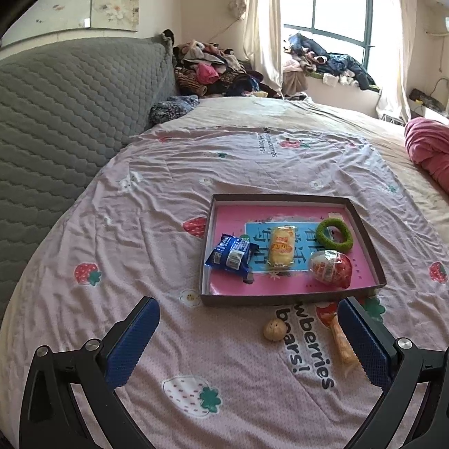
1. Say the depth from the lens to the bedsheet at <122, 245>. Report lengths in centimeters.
37.1cm
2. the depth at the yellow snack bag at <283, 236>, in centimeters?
36.3cm
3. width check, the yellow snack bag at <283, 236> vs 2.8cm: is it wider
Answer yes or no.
Yes
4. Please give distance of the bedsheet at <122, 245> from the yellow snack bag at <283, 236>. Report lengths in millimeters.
313mm
